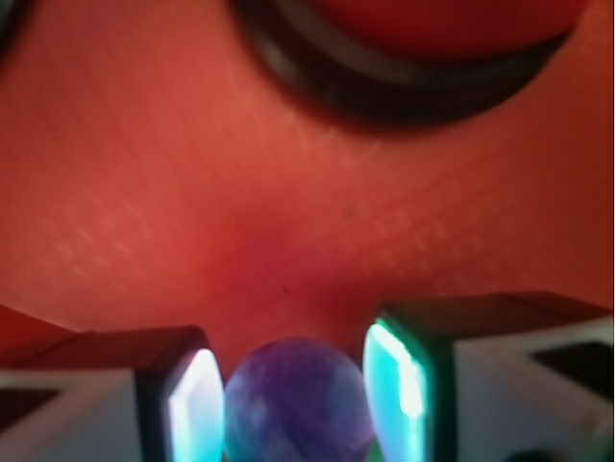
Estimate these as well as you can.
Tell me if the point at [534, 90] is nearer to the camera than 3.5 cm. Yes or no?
no
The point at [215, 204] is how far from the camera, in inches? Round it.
I'd say 3 in.
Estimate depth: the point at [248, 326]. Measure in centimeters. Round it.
It's about 9 cm away.
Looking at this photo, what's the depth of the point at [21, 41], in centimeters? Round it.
Close to 8 cm.
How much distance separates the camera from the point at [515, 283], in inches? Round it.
I'd estimate 4 in.
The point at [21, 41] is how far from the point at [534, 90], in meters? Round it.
Best guess: 0.14 m.
